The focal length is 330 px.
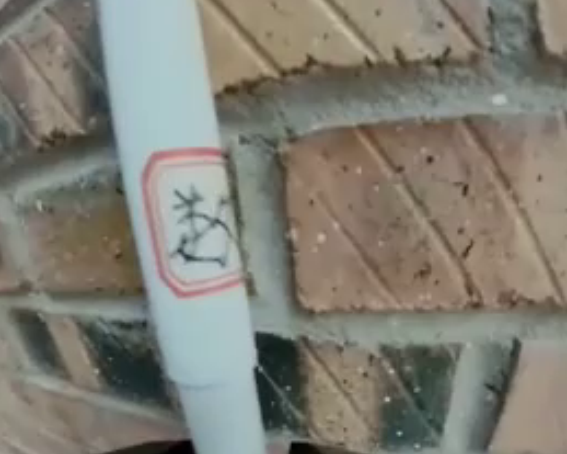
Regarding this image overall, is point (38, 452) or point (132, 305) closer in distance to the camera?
point (132, 305)

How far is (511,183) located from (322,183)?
0.045 metres

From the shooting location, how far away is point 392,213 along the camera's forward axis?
0.269 ft

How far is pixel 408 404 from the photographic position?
9.5 cm

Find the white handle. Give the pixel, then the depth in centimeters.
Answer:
[187, 209], 6.4 centimeters

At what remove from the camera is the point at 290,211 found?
0.292 feet

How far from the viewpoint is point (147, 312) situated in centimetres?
11.4

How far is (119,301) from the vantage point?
0.117 meters

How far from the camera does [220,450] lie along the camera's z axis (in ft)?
0.260

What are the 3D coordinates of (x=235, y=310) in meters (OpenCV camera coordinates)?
(-0.012, 0.021, 0.082)

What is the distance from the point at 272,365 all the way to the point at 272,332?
0.013 m

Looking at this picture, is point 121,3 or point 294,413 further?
point 294,413

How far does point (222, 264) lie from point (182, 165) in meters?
0.030

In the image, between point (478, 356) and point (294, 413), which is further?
point (294, 413)

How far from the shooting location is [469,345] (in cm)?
8.5

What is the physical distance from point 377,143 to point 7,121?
0.136 m

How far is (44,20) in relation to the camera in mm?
91

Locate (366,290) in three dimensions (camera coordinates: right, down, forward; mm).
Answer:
(23, 17, 89)
